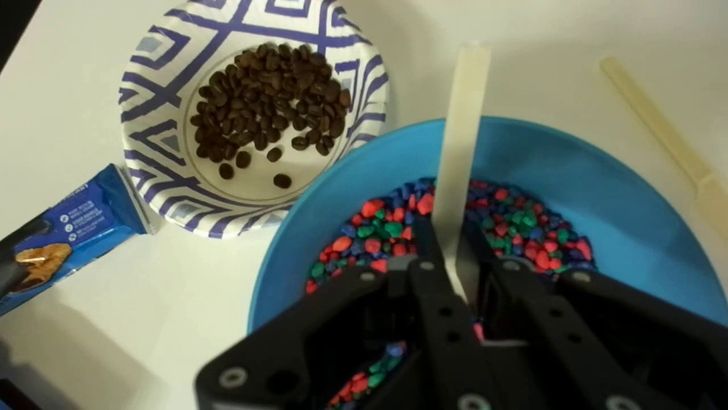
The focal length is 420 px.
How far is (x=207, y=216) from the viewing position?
20.8 cm

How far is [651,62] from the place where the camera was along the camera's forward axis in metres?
0.231

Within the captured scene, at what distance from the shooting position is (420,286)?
0.114m

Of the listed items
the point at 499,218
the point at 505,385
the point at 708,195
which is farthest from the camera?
the point at 708,195

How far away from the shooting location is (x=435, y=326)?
9.3 cm

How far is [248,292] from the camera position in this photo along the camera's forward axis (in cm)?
23.5

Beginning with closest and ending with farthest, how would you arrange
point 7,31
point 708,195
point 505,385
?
point 505,385 < point 708,195 < point 7,31

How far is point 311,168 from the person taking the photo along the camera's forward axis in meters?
0.243

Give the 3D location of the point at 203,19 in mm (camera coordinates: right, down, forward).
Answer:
(-94, -108, 241)

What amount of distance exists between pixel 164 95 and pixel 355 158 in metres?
0.140

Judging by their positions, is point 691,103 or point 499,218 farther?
point 691,103

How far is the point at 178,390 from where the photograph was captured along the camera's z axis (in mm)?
229

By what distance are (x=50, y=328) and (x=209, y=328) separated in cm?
9.8

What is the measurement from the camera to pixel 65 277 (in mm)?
248

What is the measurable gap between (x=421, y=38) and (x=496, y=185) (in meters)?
0.110

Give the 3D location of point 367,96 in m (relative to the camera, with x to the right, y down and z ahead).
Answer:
(0.000, -0.056, 0.213)

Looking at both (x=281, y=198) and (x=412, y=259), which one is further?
(x=281, y=198)

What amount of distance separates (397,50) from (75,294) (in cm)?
24.1

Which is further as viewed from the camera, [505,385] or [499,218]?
[499,218]

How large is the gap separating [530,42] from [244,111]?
0.173m

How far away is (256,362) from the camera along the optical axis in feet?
0.287

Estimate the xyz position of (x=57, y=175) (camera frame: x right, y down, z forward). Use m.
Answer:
(-0.198, -0.020, 0.267)

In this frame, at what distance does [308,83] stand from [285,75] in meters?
0.016
